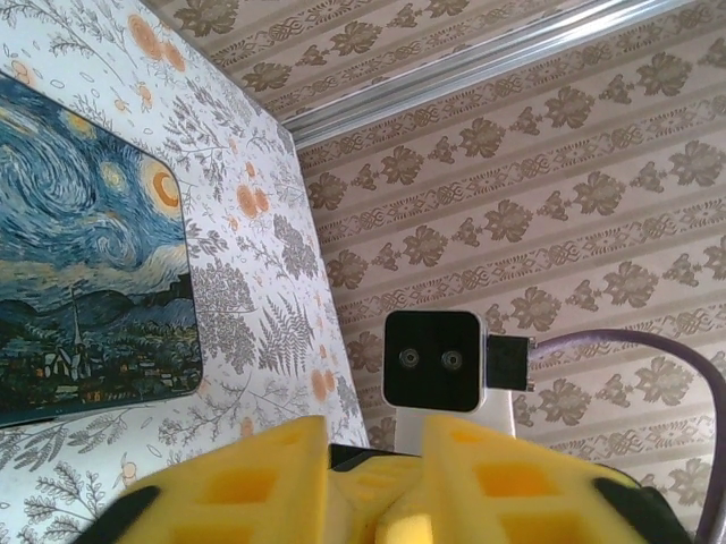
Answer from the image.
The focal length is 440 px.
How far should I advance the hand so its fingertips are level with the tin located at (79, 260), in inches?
approx. 3.5in
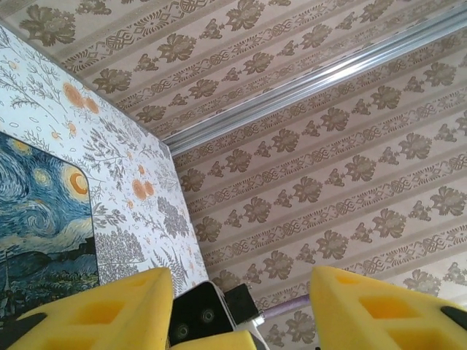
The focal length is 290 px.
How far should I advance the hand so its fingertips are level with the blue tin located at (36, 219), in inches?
approx. 3.4in
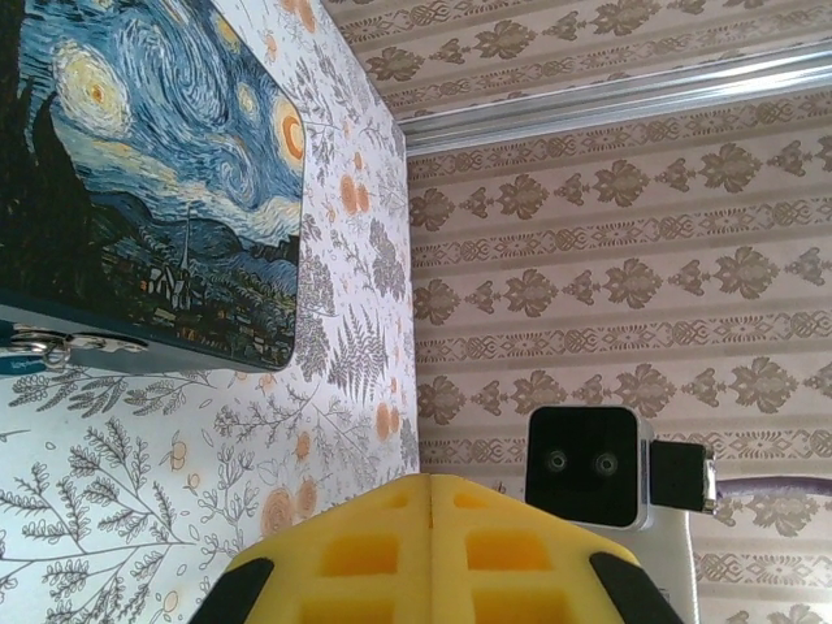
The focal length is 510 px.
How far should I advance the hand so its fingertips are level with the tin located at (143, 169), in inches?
approx. 3.2in
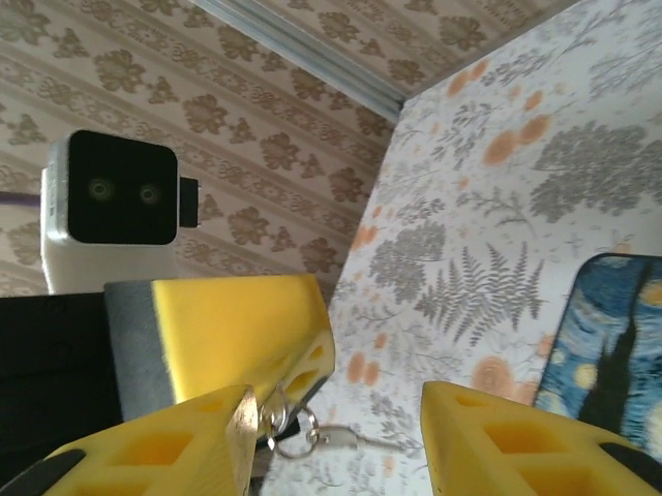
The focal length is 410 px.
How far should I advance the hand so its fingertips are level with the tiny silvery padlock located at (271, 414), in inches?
approx. 0.5in
